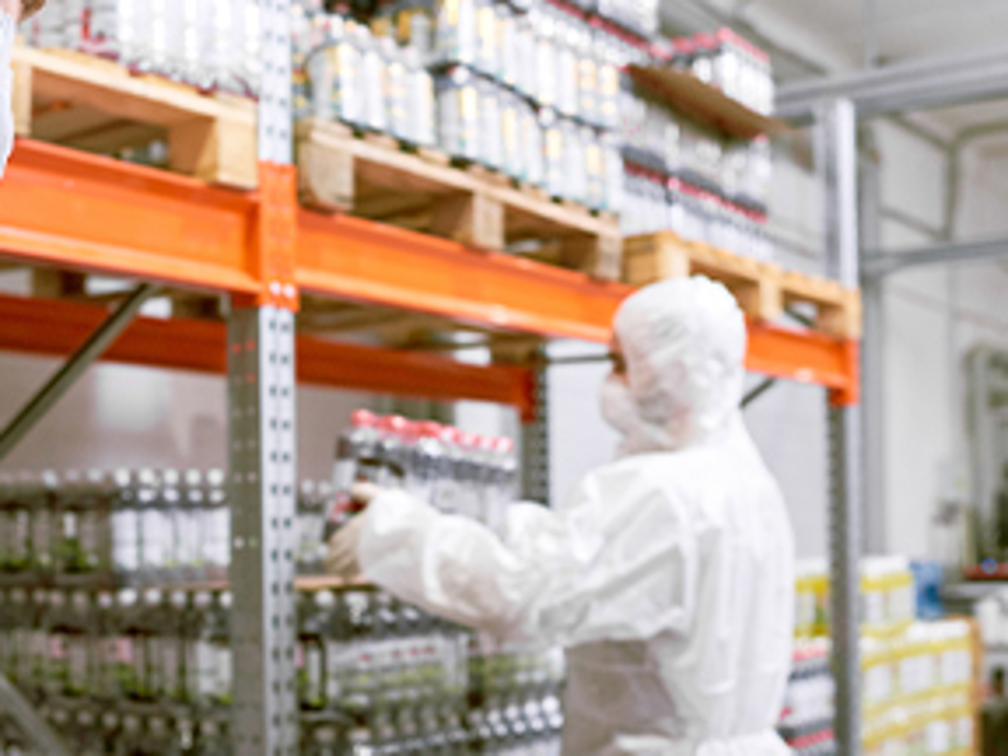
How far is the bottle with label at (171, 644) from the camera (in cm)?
405.9
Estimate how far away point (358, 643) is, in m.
3.951
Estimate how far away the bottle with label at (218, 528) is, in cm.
436.7
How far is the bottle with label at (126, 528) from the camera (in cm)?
416.6
